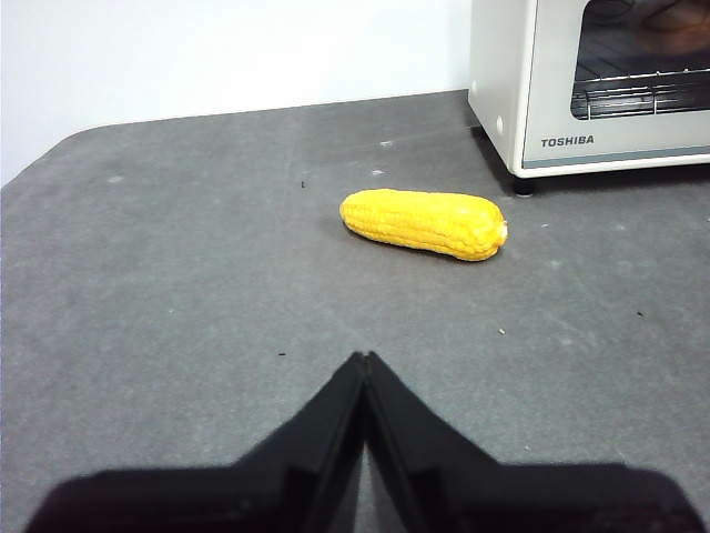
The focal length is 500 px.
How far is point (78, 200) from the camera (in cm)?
51.0
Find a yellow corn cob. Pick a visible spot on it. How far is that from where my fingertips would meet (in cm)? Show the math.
Where the fingertips would meet: pixel (367, 388), depth ≈ 12.3 cm
Yellow corn cob: pixel (424, 221), depth ≈ 35.7 cm
Forward = object depth - fingertip depth = 35.7 - 12.3 = 23.4 cm
Right of the fingertips ≈ 4.2 cm
Down from the fingertips ≈ -6.2 cm
Total distance = sqrt(forward^2 + right^2 + down^2) = sqrt(23.4^2 + 4.2^2 + (-6.2)^2) = 24.6 cm
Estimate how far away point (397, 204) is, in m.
0.371
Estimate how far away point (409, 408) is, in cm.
9.8
